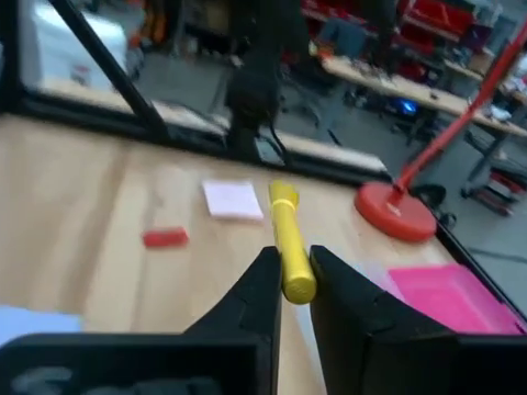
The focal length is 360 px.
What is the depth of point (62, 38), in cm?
176.4
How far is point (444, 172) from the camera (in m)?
3.507
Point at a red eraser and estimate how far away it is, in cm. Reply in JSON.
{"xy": [159, 237], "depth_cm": 40.4}
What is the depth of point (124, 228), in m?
0.403
